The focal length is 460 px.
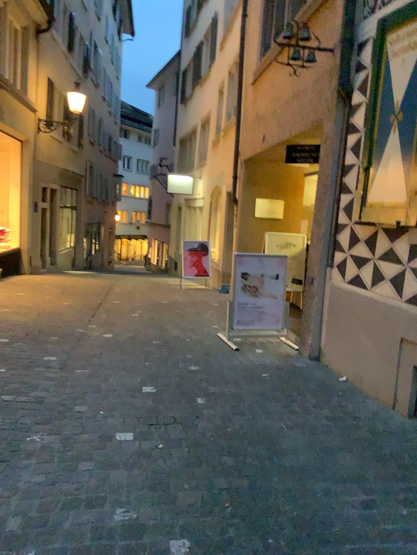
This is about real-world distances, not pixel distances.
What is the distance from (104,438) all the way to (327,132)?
133 inches

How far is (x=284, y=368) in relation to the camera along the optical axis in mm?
4340

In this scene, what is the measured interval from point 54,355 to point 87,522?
2.48m

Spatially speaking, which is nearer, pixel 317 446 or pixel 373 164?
pixel 317 446

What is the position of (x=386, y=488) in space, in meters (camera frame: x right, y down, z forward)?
(0.92, 1.12, 2.37)

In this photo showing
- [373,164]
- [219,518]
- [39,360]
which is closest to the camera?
[219,518]

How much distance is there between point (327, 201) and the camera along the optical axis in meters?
4.38

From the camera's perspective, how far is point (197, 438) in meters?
2.78

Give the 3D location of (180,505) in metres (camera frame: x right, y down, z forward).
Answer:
(-0.13, 1.08, 2.12)

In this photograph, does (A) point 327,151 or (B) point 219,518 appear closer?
(B) point 219,518

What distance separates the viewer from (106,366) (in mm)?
4070

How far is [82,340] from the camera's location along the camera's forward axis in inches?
191

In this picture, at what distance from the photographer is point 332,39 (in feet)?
14.8

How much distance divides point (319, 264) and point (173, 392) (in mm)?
1984

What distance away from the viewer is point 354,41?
4.14 m

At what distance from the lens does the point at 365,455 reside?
2688mm

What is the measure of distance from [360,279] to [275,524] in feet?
7.82

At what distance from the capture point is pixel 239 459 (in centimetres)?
255

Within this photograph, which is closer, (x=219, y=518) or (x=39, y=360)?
(x=219, y=518)

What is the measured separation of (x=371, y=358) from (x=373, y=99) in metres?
2.10

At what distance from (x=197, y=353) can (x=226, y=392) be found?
44.7 inches

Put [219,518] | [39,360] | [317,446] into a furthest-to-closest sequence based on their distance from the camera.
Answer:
[39,360], [317,446], [219,518]

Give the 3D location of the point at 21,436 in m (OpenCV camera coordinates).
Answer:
(-1.09, 0.97, 2.71)
